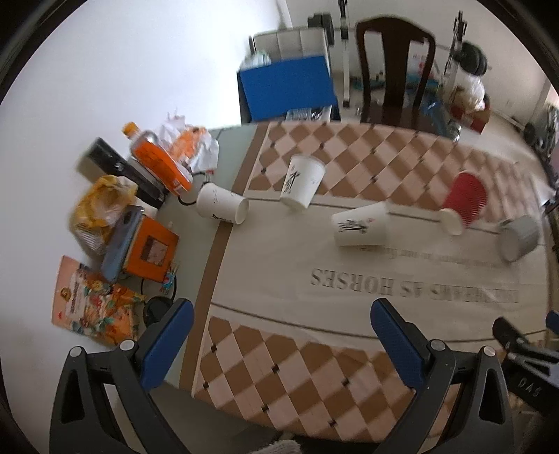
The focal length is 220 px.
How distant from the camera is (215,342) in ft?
1.130

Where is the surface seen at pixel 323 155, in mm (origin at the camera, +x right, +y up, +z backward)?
(94, 180, -444)

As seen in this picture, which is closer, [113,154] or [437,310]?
[437,310]

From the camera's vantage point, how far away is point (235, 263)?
0.395 meters

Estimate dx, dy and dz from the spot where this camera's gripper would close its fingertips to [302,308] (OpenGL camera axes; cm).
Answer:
(3.4, -8.2, -20.8)

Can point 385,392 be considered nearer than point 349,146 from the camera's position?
Yes

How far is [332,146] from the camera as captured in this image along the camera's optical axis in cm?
44.9

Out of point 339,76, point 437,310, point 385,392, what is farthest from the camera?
point 339,76

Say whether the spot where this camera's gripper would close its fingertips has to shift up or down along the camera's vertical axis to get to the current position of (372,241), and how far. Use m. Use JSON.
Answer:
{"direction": "up", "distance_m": 0.028}

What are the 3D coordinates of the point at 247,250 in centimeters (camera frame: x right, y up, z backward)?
(-6.2, -2.4, -39.9)

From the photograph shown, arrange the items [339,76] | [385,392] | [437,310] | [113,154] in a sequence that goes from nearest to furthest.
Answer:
[385,392], [437,310], [113,154], [339,76]

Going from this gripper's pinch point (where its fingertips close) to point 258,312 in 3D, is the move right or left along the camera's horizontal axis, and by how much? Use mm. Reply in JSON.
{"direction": "left", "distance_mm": 38}

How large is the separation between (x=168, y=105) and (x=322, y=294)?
0.653m

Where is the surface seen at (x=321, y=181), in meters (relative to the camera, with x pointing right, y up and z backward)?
(0.082, 0.112, -0.419)

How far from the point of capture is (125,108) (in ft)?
1.167

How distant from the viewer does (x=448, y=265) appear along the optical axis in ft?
0.988

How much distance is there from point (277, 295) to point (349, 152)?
0.337m

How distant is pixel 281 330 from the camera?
332 millimetres

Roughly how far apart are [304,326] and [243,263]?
15.9cm

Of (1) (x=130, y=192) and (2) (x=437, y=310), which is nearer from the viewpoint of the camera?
(2) (x=437, y=310)

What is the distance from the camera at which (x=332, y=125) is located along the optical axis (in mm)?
473

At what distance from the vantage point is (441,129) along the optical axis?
1.074 m

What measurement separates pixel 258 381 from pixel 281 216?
306 mm

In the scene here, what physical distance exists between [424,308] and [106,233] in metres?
0.637

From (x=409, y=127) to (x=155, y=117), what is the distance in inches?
42.50

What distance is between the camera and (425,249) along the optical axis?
0.324 m

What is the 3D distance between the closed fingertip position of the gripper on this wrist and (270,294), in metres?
0.237
